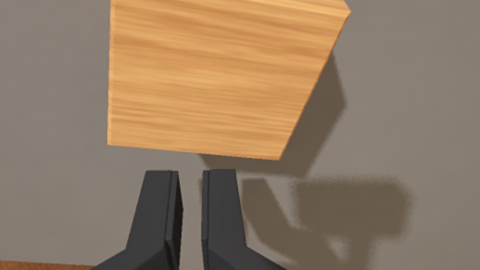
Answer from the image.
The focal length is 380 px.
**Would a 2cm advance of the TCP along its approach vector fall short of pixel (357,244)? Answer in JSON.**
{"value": true}

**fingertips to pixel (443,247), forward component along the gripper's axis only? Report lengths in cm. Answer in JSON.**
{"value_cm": 3.7}

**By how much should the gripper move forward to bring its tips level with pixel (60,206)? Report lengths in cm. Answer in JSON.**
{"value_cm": 2.7}

